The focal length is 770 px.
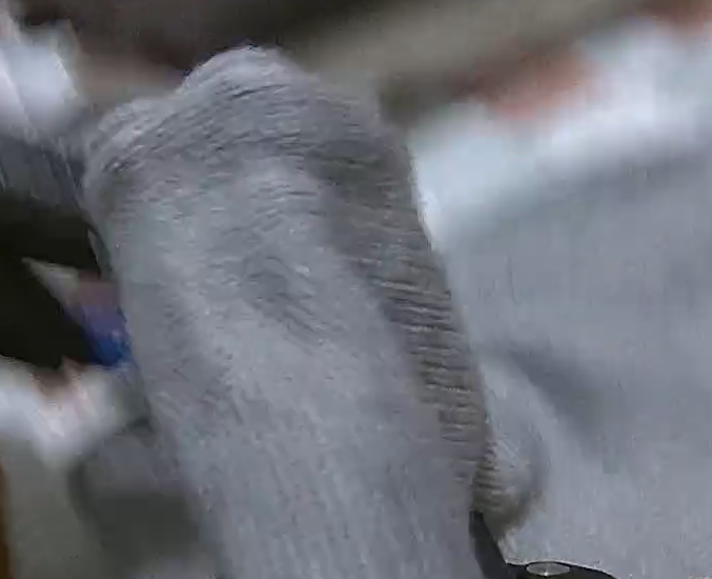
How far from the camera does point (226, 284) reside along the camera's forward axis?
0.10 m

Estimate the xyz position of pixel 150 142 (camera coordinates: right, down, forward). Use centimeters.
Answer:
(-2.8, -2.0, 10.2)

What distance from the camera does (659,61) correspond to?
40.2 centimetres

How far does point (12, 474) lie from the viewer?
11.50 inches

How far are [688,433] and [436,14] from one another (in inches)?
9.54

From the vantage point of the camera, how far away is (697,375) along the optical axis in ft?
0.79

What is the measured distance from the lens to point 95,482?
27.8 centimetres

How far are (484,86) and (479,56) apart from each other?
0.83 inches

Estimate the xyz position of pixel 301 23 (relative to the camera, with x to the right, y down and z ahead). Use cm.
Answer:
(-2.6, -12.0, 33.9)

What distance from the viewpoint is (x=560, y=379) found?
25.5cm

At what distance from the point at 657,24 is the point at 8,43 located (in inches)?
20.39

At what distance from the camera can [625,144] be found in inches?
13.84

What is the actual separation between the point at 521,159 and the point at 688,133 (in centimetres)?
8.3

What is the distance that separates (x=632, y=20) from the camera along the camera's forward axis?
435mm

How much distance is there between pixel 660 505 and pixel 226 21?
0.851 feet

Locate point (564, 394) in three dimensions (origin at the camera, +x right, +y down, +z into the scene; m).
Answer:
(0.069, 0.034, 0.251)

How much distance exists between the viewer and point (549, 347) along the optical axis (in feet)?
0.88
